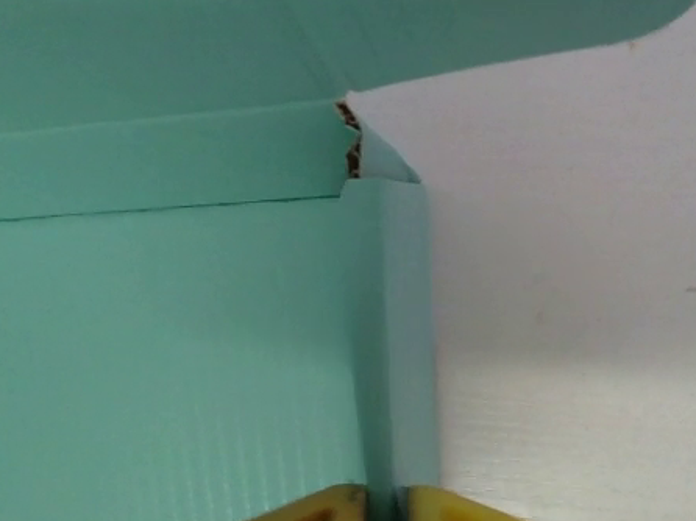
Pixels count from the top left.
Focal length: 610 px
What is the distance between the camera and the surface at [674, 479]? (Unit: inches) Just the number. -> 4.6
What is the distance between the camera and the surface at [584, 139]? (Unit: inches) Just the number. -> 4.5
What is the distance between the camera and the surface at [28, 450]? (Unit: inches) Just the number. -> 5.9
What is the distance between the camera and the surface at [419, 320]? (Unit: inches) Just the number. -> 4.8
